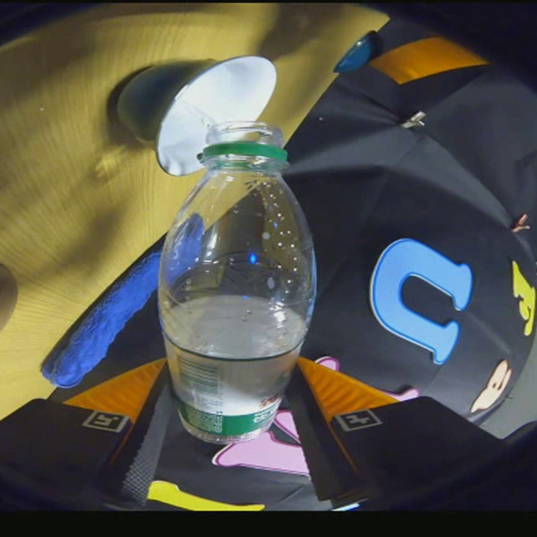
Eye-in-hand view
The picture puts the bottle at <237, 268> at a depth of 0.092m.
Side to side, the width of the bottle at <237, 268> is about 0.062m.
